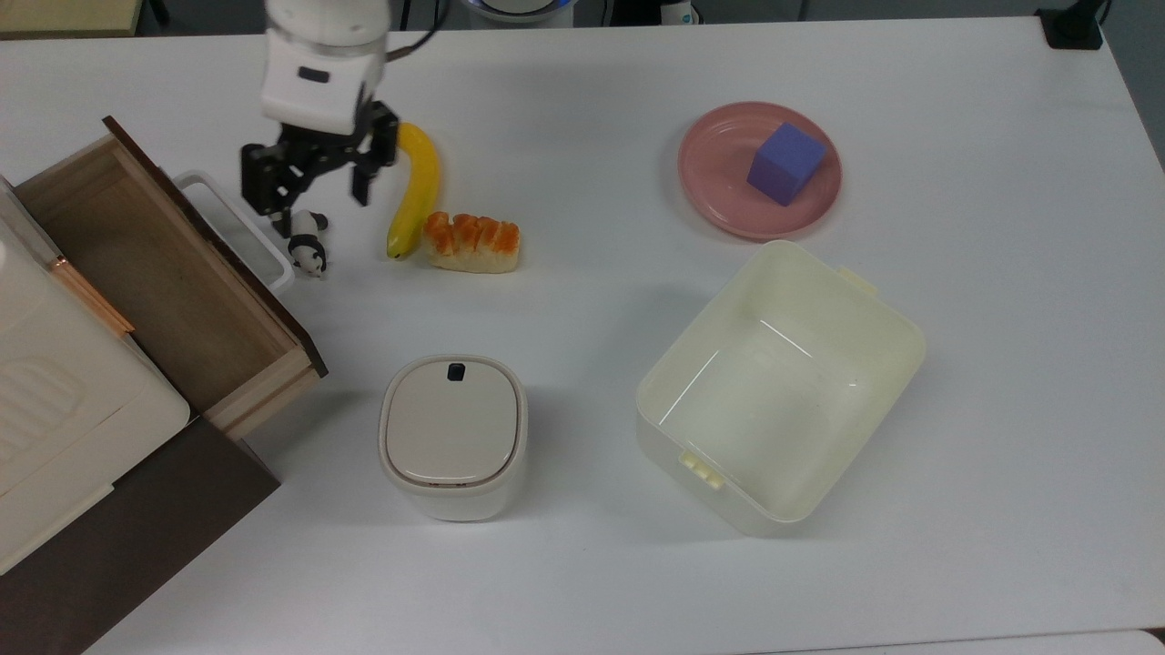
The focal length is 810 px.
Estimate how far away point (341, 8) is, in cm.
55.8
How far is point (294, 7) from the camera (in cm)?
55.8
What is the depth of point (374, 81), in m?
0.617
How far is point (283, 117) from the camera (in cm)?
57.1
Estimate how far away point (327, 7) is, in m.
0.555
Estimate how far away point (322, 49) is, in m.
0.576
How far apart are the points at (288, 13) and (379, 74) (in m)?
0.083
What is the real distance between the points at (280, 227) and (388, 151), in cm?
11.9
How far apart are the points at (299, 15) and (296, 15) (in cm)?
0.3
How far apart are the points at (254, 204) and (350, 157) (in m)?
0.090
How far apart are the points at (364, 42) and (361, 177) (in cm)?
19.6
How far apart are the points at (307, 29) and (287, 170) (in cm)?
16.7
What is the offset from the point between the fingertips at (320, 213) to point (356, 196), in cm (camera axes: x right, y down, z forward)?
2.8, -1.9, 2.1
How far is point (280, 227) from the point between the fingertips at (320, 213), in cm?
4.8
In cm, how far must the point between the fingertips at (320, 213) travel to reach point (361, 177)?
5.2
